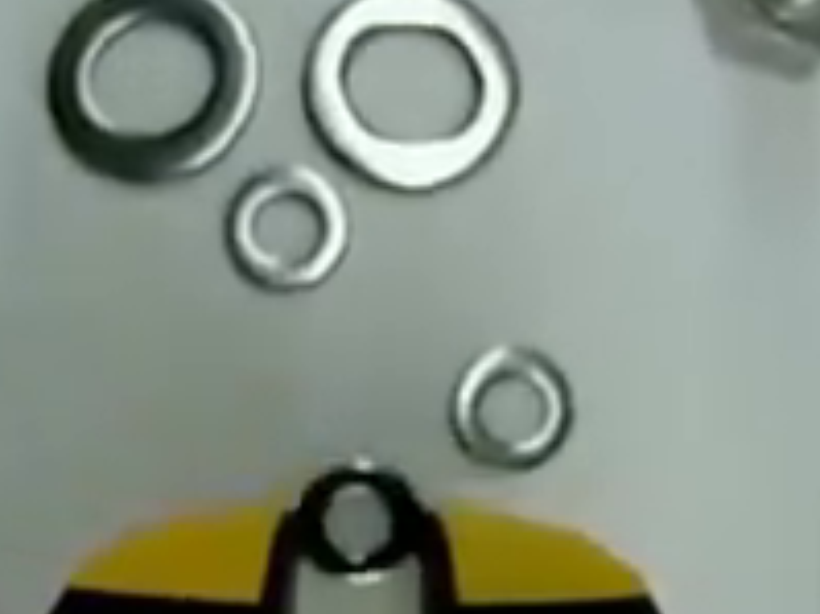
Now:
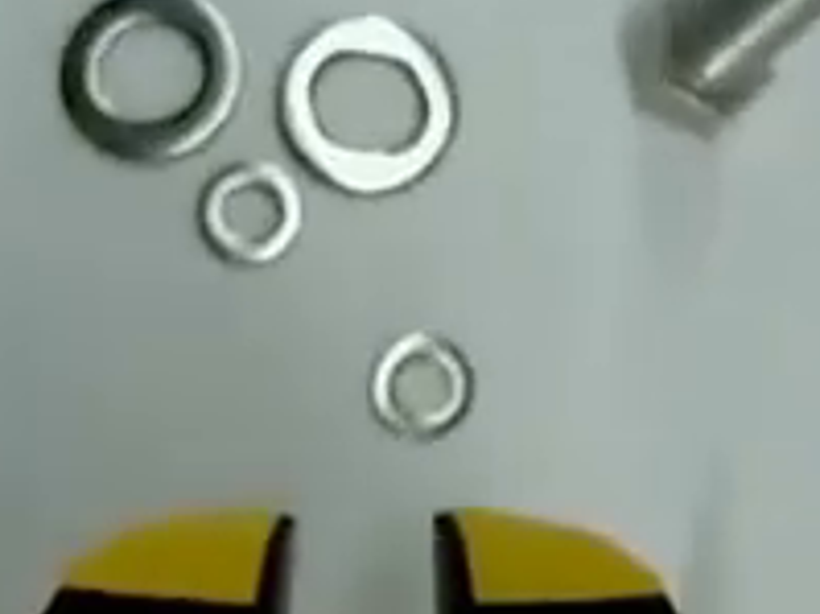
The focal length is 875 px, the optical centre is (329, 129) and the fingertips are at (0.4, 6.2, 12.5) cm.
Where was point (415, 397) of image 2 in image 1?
[504, 424]
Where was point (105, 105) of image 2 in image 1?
[103, 119]
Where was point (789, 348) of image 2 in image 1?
out of view
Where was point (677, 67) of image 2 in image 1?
[761, 0]
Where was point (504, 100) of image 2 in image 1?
[568, 63]
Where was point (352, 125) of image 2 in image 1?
[395, 112]
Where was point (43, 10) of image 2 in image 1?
[29, 21]
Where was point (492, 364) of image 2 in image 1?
[589, 374]
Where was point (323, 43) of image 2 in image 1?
[350, 20]
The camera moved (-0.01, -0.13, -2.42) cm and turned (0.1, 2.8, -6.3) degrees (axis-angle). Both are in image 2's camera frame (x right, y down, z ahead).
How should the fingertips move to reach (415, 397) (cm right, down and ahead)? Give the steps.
Same point in image 1: (504, 424)
Lens distortion: too large to triangulate
Depth by eye ≈ 15.2 cm
Right of the camera = (x - centre x) * depth / focal length = (415 - 329) * 15.2 / 875 = 1.5 cm
Down from the camera = (y - centre y) * depth / focal length = (397 - 129) * 15.2 / 875 = 4.7 cm
From the fingertips = (right, down, depth) - fingertips = (1.5, 4.7, 15.2) - (0.4, 6.2, 12.5) = (1.1, -1.5, 2.7) cm
Between the fingers? no
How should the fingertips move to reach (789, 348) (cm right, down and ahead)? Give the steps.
Same point in image 1: out of view, so can't triangulate
Depth by eye ≈ 16.0 cm
Right of the camera ≈ 9.5 cm
Down from the camera ≈ 4.5 cm
From the fingertips = (right, down, depth) - fingertips = (9.5, 4.5, 16.0) - (0.4, 6.2, 12.5) = (9.1, -1.7, 3.5) cm
Between the fingers? no
